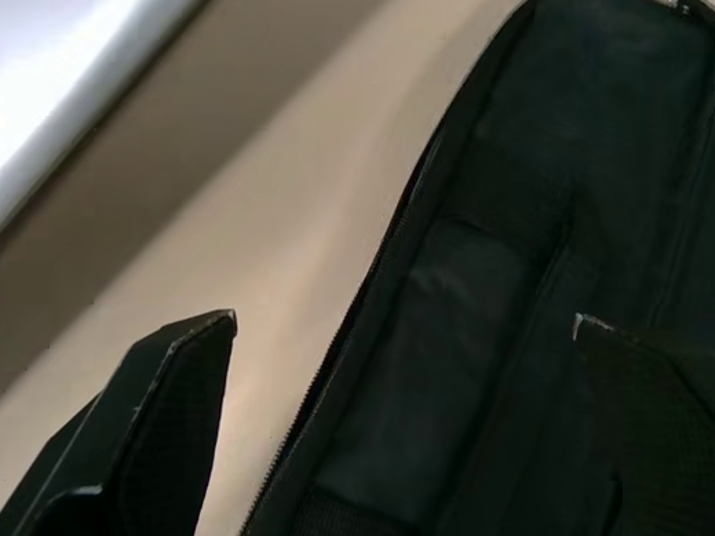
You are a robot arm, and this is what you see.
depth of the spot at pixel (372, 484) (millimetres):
170
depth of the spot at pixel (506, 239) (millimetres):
201
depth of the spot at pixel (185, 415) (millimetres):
76
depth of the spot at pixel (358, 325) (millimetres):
184
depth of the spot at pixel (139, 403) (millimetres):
66
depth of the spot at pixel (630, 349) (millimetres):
84
